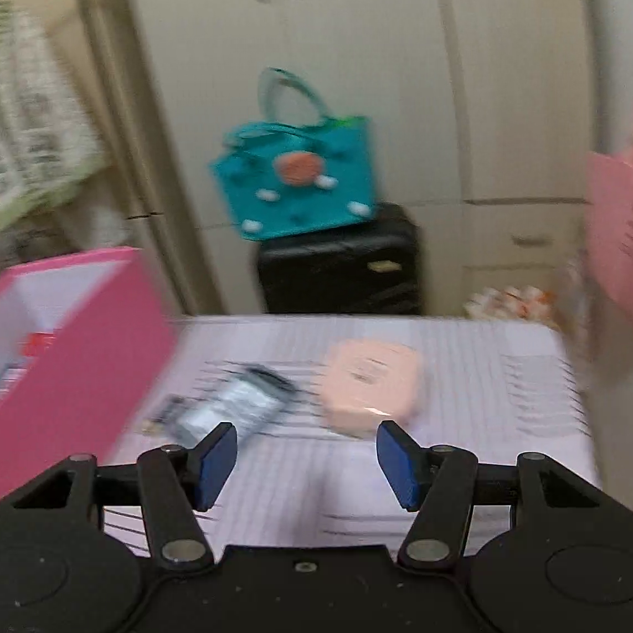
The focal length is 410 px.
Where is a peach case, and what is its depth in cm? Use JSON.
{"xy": [371, 379], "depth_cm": 28.2}
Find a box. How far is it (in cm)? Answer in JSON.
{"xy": [34, 371], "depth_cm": 22.8}
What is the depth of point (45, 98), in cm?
82.2
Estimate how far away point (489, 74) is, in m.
0.71
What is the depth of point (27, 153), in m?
0.83
